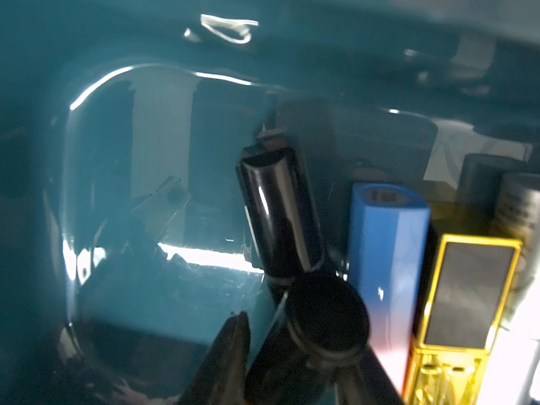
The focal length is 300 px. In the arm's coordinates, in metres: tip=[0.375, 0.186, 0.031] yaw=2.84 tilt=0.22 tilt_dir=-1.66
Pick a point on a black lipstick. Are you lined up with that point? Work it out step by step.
Black lipstick: pixel (326, 315)
Going straight down, the gripper lands at: (290, 328)
Gap right in the picture ~ 0.009 m
Gap up in the picture ~ 0.024 m
Picture right, in the arm's axes = (cos(yaw), sin(yaw)) = (cos(2.84), sin(2.84)) = (-0.955, 0.297)
Picture up, in the arm's axes = (-sin(yaw), cos(yaw)) = (-0.297, -0.955)
Move = gap right * picture right + gap up * picture up = 0.009 * (-0.955, 0.297) + 0.024 * (-0.297, -0.955) = (-0.016, -0.020) m
Target = tip + move = (0.375, 0.186) + (-0.016, -0.020) = (0.359, 0.166) m
Distance to move = sqrt((-0.016)**2 + (-0.020)**2) = 0.026 m
Lined up (within 0.02 m)? 0.026 >= 0.02, so no
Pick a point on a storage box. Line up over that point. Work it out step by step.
Storage box: pixel (11, 75)
Going straight down, the gripper lands at: (290, 328)
Gap right in the picture ~ -0.073 m
Gap up in the picture ~ 0.073 m
Picture right, in the arm's axes = (cos(yaw), sin(yaw)) = (cos(2.84), sin(2.84)) = (-0.955, 0.297)
Picture up, in the arm's axes = (-sin(yaw), cos(yaw)) = (-0.297, -0.955)
Move = gap right * picture right + gap up * picture up = -0.073 * (-0.955, 0.297) + 0.073 * (-0.297, -0.955) = (0.048, -0.091) m
Target = tip + move = (0.375, 0.186) + (0.048, -0.091) = (0.423, 0.095) m
Distance to move = sqrt(0.048**2 + (-0.091)**2) = 0.103 m
Lined up before the move (within 0.02 m)? 0.103 >= 0.02, so no
